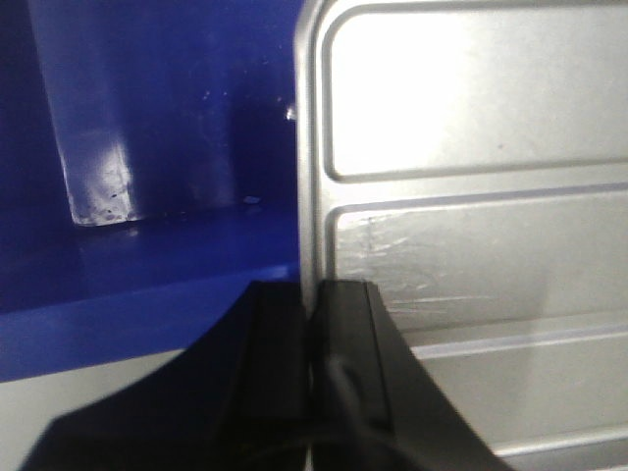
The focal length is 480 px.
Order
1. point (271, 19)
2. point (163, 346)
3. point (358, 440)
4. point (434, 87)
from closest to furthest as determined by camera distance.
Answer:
point (358, 440), point (434, 87), point (163, 346), point (271, 19)

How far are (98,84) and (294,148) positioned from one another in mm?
126

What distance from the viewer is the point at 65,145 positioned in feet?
1.001

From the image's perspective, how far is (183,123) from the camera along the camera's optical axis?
1.008 feet

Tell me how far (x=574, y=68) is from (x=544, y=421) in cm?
10.1

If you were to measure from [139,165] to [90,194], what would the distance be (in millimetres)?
36

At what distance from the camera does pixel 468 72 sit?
0.369 feet

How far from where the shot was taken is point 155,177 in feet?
1.023

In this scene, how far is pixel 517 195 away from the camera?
0.402 feet

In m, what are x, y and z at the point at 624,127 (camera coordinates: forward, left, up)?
(0.121, -0.080, 0.022)

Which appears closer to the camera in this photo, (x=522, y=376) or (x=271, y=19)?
(x=522, y=376)

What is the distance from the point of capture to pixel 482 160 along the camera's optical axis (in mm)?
119

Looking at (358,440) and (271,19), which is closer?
(358,440)

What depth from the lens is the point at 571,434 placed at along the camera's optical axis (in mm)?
148

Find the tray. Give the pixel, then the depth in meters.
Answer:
(471,195), 0.121 meters

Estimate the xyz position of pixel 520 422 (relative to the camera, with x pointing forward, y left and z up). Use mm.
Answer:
(145, -64, -62)

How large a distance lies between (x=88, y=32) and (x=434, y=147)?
25.7 cm

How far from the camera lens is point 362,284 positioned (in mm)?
115
